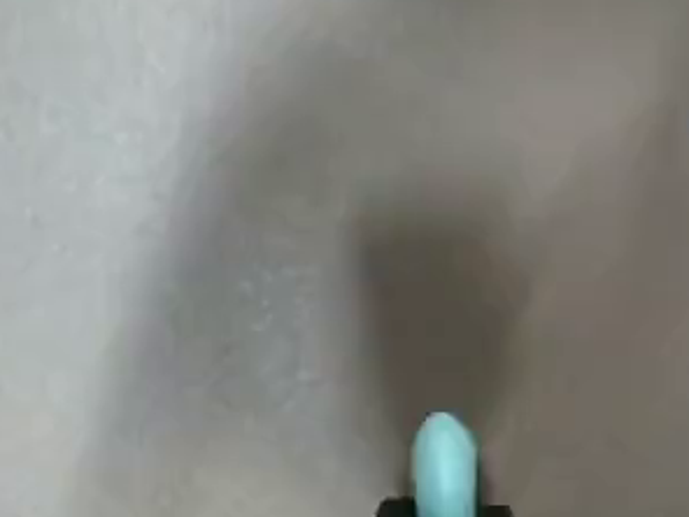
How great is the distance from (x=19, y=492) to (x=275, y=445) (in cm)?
5.2

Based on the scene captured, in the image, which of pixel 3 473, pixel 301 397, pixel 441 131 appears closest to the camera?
pixel 441 131

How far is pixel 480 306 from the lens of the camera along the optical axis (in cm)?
14.3

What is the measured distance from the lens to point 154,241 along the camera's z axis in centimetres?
15.5

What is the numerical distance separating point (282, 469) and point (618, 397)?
6.0cm

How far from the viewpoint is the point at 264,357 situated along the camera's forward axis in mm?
157

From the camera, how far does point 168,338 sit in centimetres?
16.1

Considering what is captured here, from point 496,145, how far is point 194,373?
0.217ft

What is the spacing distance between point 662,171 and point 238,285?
0.071m

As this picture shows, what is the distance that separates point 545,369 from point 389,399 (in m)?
0.027

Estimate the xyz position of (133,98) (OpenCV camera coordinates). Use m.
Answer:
(-0.032, -0.025, 0.149)

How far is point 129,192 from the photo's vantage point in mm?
154

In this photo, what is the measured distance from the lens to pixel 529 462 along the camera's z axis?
5.86 inches

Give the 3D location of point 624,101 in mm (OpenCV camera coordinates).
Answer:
(41, -23, 127)

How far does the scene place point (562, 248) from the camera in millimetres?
137

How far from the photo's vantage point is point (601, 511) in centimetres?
14.8

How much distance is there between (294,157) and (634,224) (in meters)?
0.054

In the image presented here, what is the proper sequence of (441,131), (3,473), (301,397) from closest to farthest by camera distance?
1. (441,131)
2. (301,397)
3. (3,473)

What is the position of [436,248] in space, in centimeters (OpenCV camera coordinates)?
(1.5, -0.2, 14.2)

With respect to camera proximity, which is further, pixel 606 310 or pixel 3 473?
pixel 3 473

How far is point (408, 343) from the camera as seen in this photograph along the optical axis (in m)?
0.148

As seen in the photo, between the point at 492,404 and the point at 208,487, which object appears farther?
the point at 208,487

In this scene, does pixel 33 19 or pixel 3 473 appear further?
pixel 3 473
